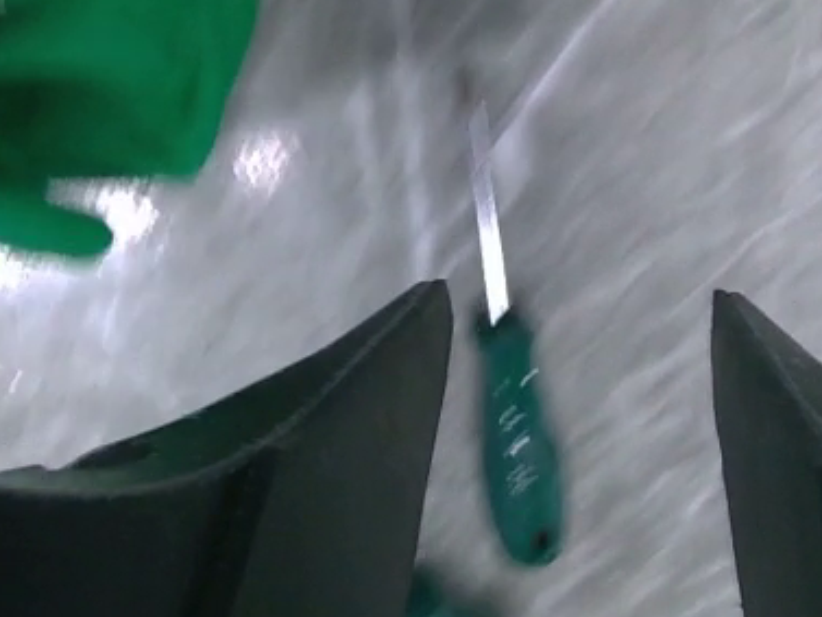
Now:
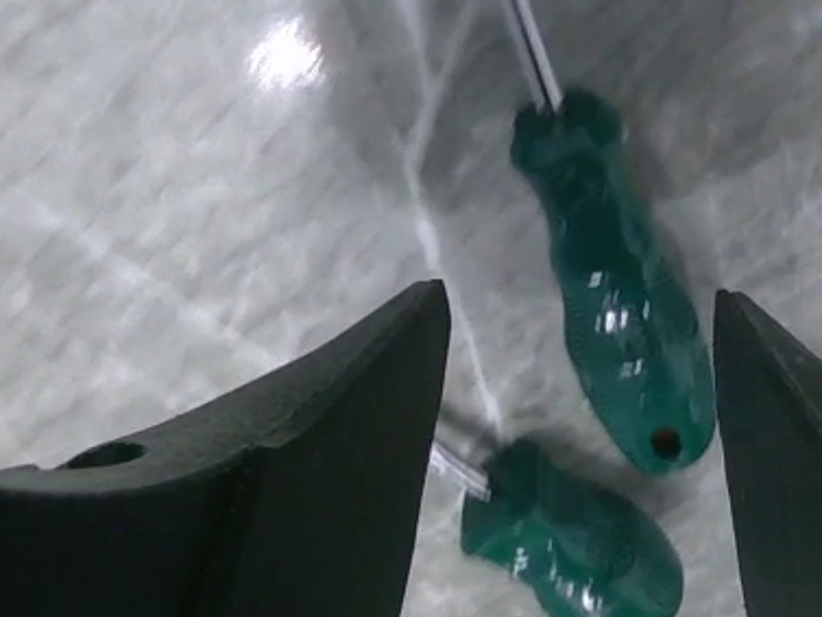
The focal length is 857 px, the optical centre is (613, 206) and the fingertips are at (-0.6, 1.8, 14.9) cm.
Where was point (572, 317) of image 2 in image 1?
[489, 447]
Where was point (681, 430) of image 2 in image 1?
[549, 533]
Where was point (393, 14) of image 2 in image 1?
[413, 258]
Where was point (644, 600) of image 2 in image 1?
out of view
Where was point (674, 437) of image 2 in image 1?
[546, 537]
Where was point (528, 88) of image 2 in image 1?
[481, 301]
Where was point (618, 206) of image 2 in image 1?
[527, 370]
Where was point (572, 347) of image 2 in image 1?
[487, 469]
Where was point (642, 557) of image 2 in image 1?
out of view
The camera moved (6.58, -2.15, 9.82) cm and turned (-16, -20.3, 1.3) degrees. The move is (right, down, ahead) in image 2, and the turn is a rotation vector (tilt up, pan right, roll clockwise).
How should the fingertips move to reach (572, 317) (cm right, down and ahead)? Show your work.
Match in image 1: (489, 447)
Lens distortion: small
With the camera's turn undone = (489, 447) rotated by (16, 20.3, -1.3) degrees = (800, 200)
Disparity in x = 800 - 572 = 228 px
Pixels from centre = 800 - 613 = 187 px
Depth = (focal length * move right - pixels from centre * move ahead) / disparity = (857 * 6.58 - 187 * 9.82) / 228 = (5639.06 - 1836.34) / 228 = 3802.72 / 228 = 16.7 cm
Right of the camera = (x - centre x) * depth / focal length = (572 - 613) * 16.7 / 857 = -0.8 cm
Down from the camera = (y - centre y) * depth / focal length = (317 - 206) * 16.7 / 857 = 2.2 cm
From the fingertips = (right, down, depth) - fingertips = (-0.8, 2.2, 16.7) - (-0.6, 1.8, 14.9) = (-0.2, 0.4, 1.8) cm
Between the fingers? maybe
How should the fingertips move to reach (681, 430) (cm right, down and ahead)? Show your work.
Match in image 1: (549, 533)
Lens distortion: small
With the camera's turn undone = (549, 533) rotated by (16, 20.3, -1.3) degrees = (860, 282)
Disparity in x = 860 - 681 = 179 px
Pixels from centre = 860 - 613 = 247 px
Depth = (focal length * move right - pixels from centre * move ahead) / disparity = (857 * 6.58 - 247 * 9.82) / 179 = (5639.06 - 2425.54) / 179 = 3213.52 / 179 = 18.0 cm
Right of the camera = (x - centre x) * depth / focal length = (681 - 613) * 18.0 / 857 = 1.4 cm
Down from the camera = (y - centre y) * depth / focal length = (430 - 206) * 18.0 / 857 = 4.7 cm
From the fingertips = (right, down, depth) - fingertips = (1.4, 4.7, 18.0) - (-0.6, 1.8, 14.9) = (2.0, 2.9, 3.1) cm
Between the fingers? no
